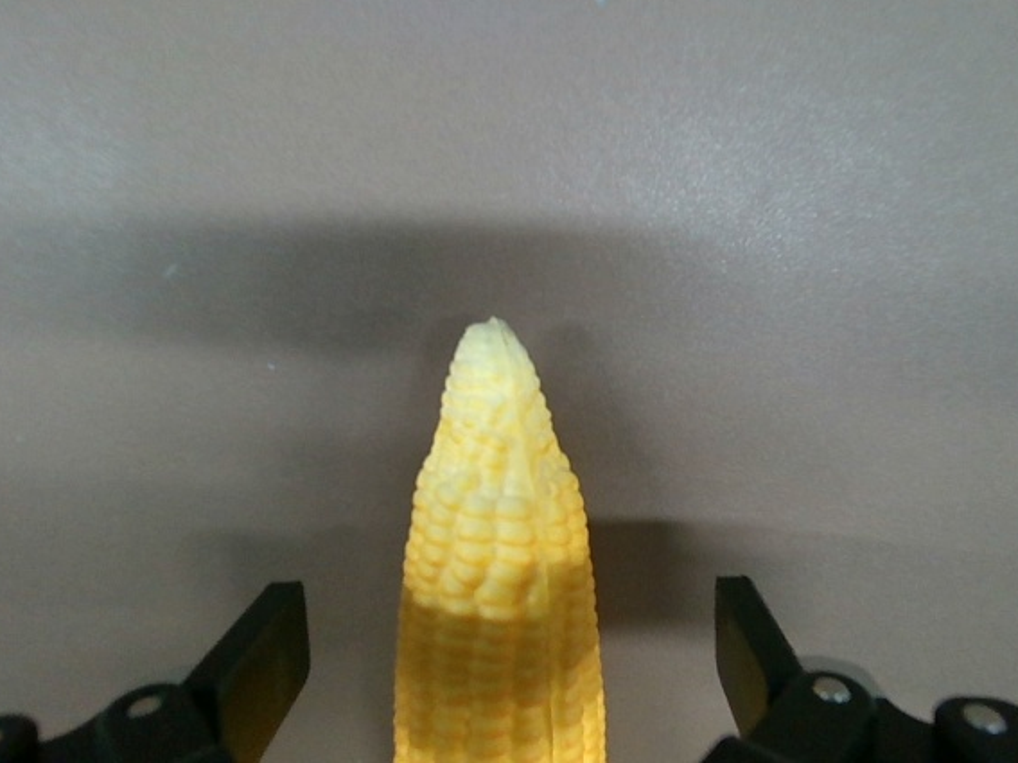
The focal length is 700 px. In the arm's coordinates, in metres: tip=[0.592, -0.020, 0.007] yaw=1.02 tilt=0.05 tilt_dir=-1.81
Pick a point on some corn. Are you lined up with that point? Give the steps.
Corn: at (501, 528)
Where the gripper would land: (513, 587)
Gap right in the picture ≈ 0.000 m
Gap up in the picture ≈ 0.026 m
Picture right, in the arm's axes = (cos(yaw), sin(yaw)) = (cos(1.02), sin(1.02)) = (0.523, 0.852)
Picture up, in the arm's axes = (-sin(yaw), cos(yaw)) = (-0.852, 0.523)
Move = gap right × picture right + gap up × picture up = 0.000 × (0.523, 0.852) + 0.026 × (-0.852, 0.523) = (-0.022, 0.014) m
Target = tip + move = (0.592, -0.020) + (-0.022, 0.014) = (0.570, -0.006) m
Length of the move = √((-0.022)² + 0.014²) = 0.026 m
Lined up (within 0.02 m)? 0.026 ≥ 0.02, so no
